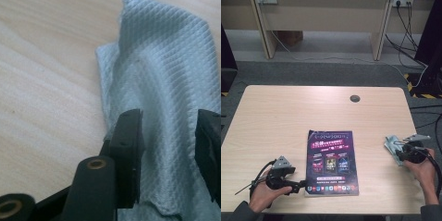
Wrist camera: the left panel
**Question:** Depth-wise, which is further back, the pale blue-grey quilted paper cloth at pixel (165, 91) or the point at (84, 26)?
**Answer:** the point at (84, 26)

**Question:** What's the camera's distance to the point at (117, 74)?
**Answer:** 11.8 cm

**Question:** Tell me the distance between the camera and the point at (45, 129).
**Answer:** 12.8 cm

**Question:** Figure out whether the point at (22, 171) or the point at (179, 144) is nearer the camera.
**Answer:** the point at (179, 144)

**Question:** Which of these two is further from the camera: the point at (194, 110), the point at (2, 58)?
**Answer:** the point at (2, 58)

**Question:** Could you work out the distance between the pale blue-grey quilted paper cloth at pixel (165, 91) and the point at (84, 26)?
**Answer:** 8.1 cm

